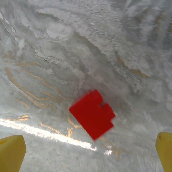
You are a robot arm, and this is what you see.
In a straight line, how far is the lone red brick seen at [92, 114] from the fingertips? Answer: Around 20 millimeters, I'd say.
